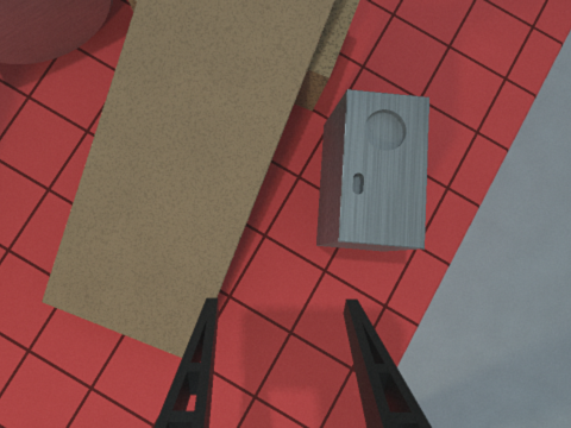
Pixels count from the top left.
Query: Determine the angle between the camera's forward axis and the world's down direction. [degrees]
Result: Approx. 10°
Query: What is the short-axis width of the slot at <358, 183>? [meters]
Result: Approx. 0.005m
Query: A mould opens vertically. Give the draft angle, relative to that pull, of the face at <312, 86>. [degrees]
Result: Approx. 0°
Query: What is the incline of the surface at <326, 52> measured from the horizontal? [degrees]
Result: Approx. 0°
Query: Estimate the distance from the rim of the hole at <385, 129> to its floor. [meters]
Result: Approx. 0.004m
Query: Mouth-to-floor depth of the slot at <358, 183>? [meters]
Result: Approx. 0.006m
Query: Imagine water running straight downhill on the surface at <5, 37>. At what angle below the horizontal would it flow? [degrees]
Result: Approx. 90°
